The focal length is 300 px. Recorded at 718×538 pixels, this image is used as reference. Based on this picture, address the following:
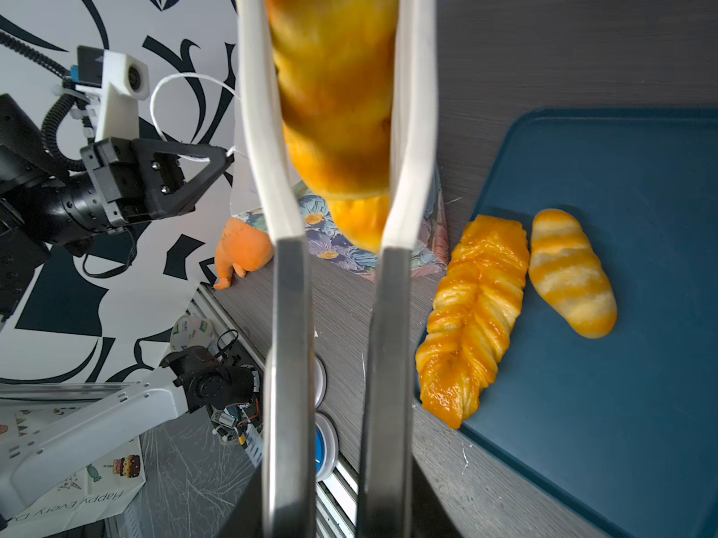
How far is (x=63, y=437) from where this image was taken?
32.6cm

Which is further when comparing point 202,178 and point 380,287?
point 202,178

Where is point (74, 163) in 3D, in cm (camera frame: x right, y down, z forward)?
(-26.0, -9.0, 25.9)

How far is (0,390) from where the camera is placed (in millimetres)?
523

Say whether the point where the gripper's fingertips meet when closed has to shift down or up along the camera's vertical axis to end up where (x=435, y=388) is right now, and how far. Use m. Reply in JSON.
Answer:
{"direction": "down", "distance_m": 0.075}

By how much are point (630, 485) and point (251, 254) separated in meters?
0.556

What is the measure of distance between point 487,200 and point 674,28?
0.788 feet

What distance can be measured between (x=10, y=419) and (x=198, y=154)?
0.710 meters

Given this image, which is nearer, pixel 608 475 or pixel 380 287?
pixel 380 287

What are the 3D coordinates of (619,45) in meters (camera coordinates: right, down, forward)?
(0.302, -0.244, 0.379)

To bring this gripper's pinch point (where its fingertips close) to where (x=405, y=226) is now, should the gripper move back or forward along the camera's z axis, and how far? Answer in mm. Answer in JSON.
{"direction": "back", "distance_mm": 28}

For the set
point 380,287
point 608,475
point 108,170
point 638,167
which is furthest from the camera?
point 638,167

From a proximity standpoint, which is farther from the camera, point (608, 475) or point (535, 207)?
point (535, 207)

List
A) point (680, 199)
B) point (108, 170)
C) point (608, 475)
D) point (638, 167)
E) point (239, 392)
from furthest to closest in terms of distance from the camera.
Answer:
point (239, 392) > point (638, 167) > point (680, 199) > point (608, 475) > point (108, 170)

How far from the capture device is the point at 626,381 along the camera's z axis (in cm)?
29.7

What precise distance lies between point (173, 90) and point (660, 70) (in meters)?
0.714

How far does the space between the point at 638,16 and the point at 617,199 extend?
0.702 feet

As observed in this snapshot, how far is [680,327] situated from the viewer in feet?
0.949

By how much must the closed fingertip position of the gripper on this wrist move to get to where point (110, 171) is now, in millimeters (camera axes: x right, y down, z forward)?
(-201, -129, 147)

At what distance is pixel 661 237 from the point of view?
311 millimetres

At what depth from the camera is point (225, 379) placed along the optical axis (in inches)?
18.14

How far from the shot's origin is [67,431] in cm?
33.0

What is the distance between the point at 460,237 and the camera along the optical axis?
0.418m

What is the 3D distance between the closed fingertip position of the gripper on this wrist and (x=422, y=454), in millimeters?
336

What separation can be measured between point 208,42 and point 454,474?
773 mm

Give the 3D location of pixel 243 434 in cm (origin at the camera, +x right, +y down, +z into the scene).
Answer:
(-20.8, 27.8, 52.6)

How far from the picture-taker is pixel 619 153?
1.134ft
